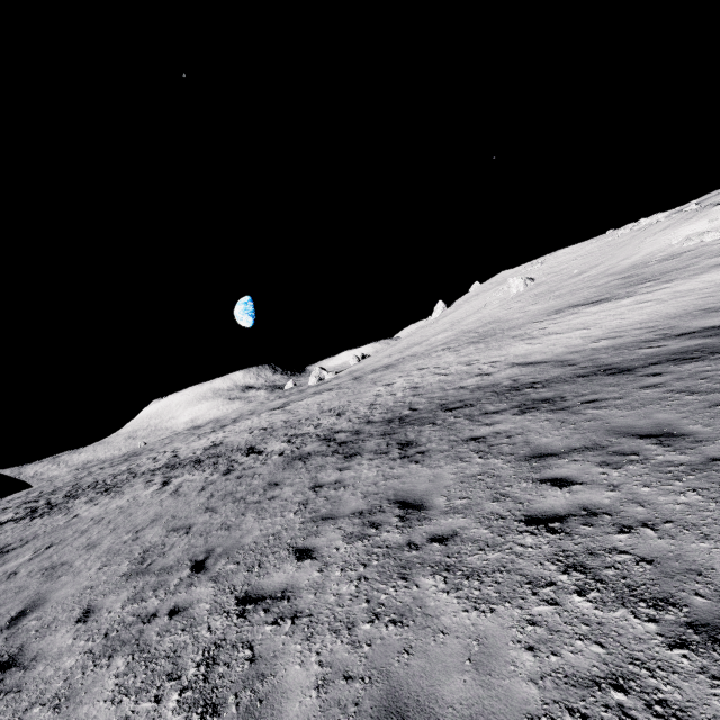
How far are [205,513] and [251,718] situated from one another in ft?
25.8

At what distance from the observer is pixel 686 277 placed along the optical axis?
2161cm

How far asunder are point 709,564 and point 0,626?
37.5ft

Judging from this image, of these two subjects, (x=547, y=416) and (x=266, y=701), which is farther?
(x=547, y=416)

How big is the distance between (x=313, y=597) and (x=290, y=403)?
1553 inches

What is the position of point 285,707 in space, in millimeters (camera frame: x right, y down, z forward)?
(-658, 3054, 3168)

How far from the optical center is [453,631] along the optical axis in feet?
11.0

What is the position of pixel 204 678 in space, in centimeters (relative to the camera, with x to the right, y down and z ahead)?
(-166, 339, 383)

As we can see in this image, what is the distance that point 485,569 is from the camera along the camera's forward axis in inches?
159

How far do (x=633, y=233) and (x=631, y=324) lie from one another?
38.7m

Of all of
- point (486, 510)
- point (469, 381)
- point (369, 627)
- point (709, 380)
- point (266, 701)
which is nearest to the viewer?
point (266, 701)

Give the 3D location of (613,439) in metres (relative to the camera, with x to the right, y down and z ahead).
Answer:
(4.35, 1.36, 6.18)

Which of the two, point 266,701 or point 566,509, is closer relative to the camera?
point 266,701

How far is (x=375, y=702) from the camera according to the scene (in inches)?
115

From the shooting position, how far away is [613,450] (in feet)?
19.0

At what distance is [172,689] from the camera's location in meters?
3.84

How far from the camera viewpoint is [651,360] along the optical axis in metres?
10.3

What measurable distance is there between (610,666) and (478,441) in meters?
5.90

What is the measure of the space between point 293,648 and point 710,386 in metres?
8.60

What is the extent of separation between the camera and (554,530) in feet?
14.2

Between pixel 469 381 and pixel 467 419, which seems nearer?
pixel 467 419

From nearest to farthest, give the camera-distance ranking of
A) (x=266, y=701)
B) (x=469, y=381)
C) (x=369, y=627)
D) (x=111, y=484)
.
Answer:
(x=266, y=701) → (x=369, y=627) → (x=469, y=381) → (x=111, y=484)

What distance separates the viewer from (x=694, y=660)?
8.05ft
